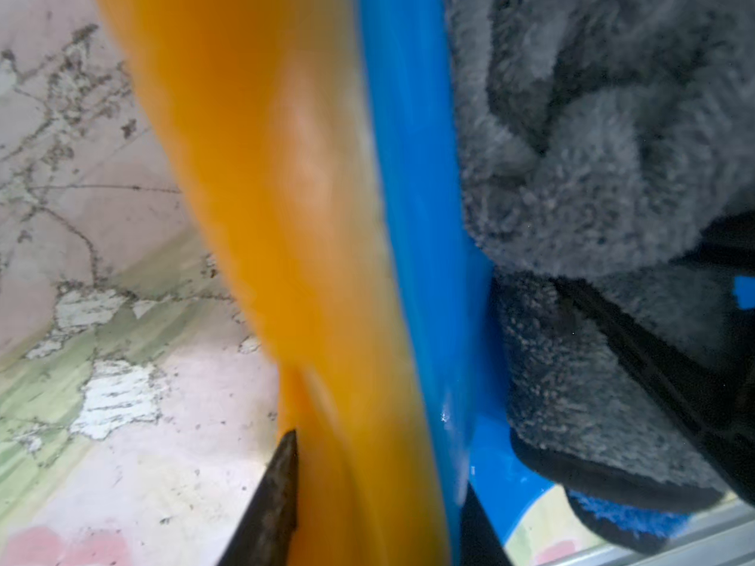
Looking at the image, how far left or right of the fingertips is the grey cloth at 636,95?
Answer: 4.7 centimetres to the right or so.
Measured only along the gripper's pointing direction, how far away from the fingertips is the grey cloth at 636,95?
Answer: Something like 1.0 centimetres.
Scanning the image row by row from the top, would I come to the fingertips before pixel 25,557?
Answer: Yes.
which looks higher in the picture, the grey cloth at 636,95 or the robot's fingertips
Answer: The grey cloth at 636,95 is higher in the picture.
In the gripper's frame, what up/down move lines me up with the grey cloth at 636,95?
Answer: It's 7.5 centimetres up.
